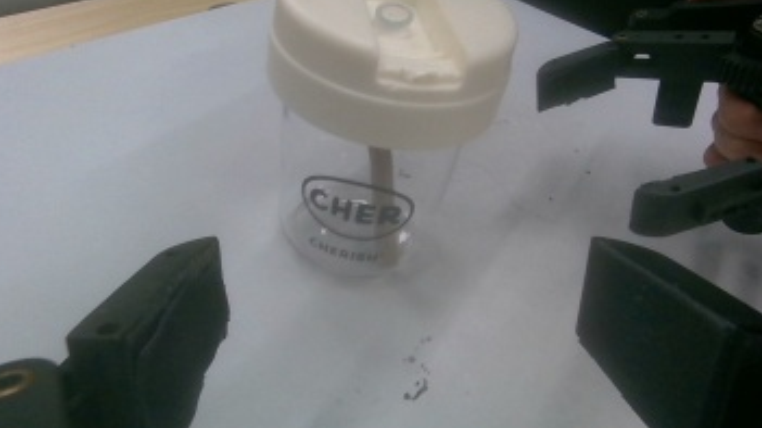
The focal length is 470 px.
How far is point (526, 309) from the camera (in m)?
0.222
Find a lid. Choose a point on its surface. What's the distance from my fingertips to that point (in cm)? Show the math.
Where the fingertips would meet: pixel (396, 266), depth ≈ 11.4 cm
Lid: pixel (391, 48), depth ≈ 13.5 cm
Ahead = object depth - fingertip depth = 13.5 - 11.4 = 2.1 cm
Right of the fingertips ≈ 0.1 cm
Down from the fingertips ≈ -6.1 cm
Distance = √(ahead² + right² + down²) = √(2.1² + 0.1² + (-6.1)²) = 6.5 cm
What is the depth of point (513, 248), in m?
0.248
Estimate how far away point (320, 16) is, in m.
0.132
